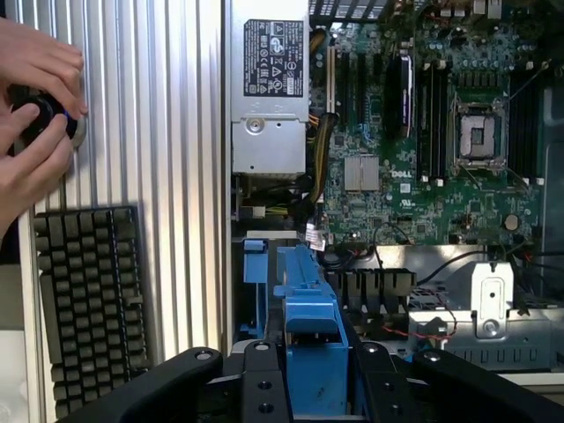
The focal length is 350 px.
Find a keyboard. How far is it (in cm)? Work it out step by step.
Position in the image: (87, 299)
Opposite edges: (45, 316), (141, 305)
Span in pixels = sqrt((141 - 45)^2 + (316 - 305)^2) = 97 px
Physical span: about 11.9 cm
Distance = focal length * physical span / span in pixels = 350 * 11.9 / 97 = 42.9 cm
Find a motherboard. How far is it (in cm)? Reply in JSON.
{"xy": [440, 151], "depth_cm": 44.1}
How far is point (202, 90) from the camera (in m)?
0.459
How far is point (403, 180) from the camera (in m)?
0.454
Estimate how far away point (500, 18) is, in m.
0.419
